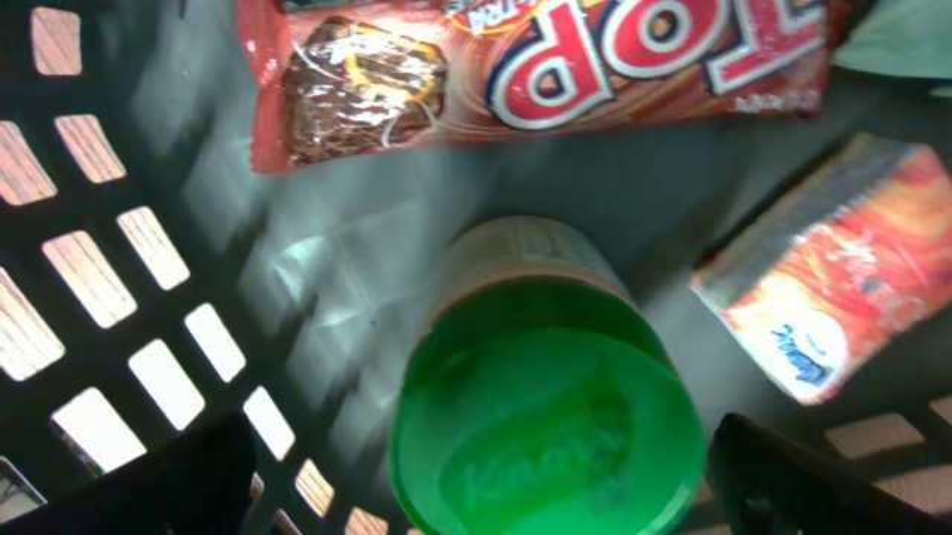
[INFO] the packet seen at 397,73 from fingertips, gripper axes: 2.2 centimetres to the left, 6.2 centimetres up, 7.3 centimetres forward
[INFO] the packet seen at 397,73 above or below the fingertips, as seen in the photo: above
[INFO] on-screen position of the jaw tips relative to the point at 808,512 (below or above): above
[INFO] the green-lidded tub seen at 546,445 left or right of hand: right
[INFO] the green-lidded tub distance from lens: 9.9 centimetres
